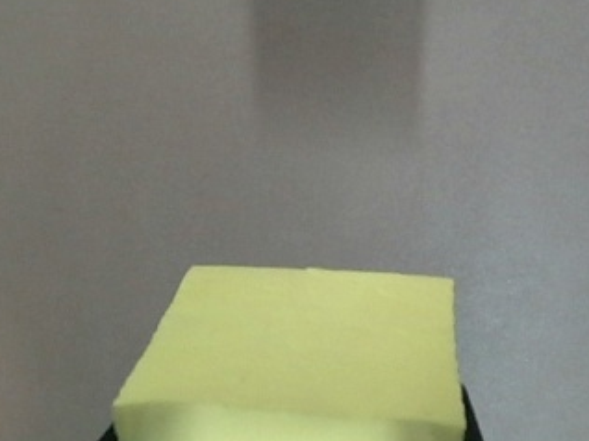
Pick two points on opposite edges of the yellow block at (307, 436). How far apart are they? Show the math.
Real size ≈ 6.1 cm
Edges: (119, 436), (462, 436)
Size in the image = 462 - 119 = 343 px
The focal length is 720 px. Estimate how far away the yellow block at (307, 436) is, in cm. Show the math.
Distance = focal length × real size / size in the image = 720 × 6.1 / 343 = 12.8 cm
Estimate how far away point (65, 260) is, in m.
0.342
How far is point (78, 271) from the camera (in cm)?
34.3
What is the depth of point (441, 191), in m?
0.306
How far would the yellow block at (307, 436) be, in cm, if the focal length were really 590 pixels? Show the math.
Distance = focal length × real size / size in the image = 590 × 6.1 / 343 = 10.5 cm
